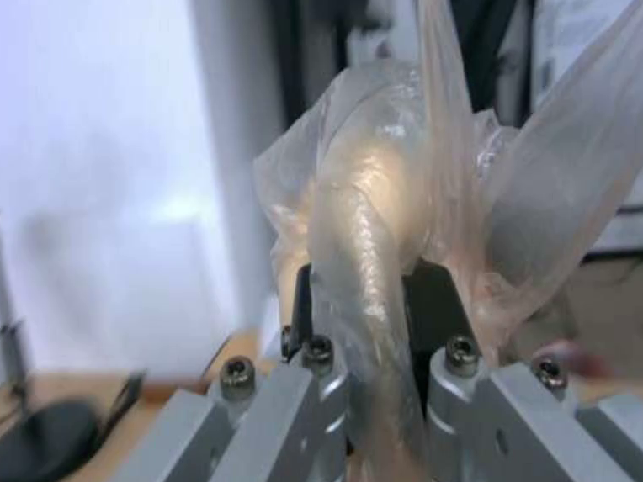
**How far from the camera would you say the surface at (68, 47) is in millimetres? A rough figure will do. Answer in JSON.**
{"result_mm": 604}

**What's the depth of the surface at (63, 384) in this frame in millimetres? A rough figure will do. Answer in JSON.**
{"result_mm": 763}

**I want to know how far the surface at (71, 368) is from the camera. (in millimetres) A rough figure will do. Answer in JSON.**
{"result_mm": 778}

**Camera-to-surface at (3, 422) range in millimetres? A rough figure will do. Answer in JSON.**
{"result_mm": 703}

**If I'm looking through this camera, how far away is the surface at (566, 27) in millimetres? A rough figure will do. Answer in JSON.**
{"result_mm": 1994}

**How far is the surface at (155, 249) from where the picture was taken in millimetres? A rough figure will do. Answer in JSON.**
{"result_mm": 600}

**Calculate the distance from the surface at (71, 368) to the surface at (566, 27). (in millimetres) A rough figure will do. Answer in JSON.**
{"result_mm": 2296}

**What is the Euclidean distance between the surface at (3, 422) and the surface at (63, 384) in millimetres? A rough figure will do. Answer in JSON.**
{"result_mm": 92}

